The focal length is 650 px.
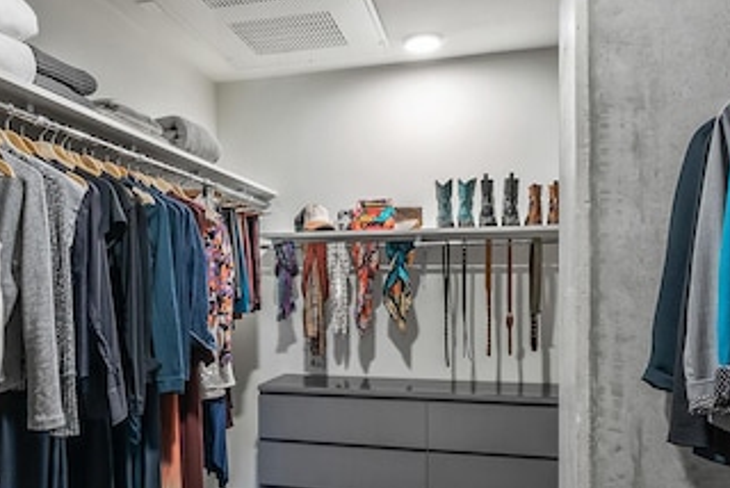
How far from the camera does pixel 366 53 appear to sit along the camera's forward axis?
3.54m

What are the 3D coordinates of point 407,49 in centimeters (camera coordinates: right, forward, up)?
(21, 353, 103)

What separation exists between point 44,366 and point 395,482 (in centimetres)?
209

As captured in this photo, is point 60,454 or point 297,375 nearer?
point 60,454

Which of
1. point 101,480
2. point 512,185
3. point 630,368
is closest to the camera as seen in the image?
point 630,368

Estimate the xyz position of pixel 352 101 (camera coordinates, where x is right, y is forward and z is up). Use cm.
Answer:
(-9, 387, 83)

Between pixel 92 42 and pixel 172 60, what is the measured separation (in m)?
0.75

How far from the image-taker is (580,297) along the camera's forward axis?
1431 millimetres

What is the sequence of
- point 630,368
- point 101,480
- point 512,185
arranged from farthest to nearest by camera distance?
point 512,185 → point 101,480 → point 630,368

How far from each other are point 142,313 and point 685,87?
1.46m

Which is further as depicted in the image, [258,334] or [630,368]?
[258,334]

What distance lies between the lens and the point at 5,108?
1674 mm

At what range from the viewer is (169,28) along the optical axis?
10.1 feet

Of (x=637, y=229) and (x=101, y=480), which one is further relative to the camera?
(x=101, y=480)

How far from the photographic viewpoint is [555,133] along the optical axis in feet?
12.0

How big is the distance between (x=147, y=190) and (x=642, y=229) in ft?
5.05

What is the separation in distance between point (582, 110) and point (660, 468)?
0.75 meters

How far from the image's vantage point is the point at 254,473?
12.6 ft

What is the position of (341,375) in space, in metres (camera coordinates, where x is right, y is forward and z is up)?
(-0.15, 3.75, -0.76)

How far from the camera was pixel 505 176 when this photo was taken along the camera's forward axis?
368cm

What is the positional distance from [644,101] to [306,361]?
2.76 metres

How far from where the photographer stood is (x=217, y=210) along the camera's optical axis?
299 cm

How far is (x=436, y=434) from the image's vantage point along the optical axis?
10.2 ft
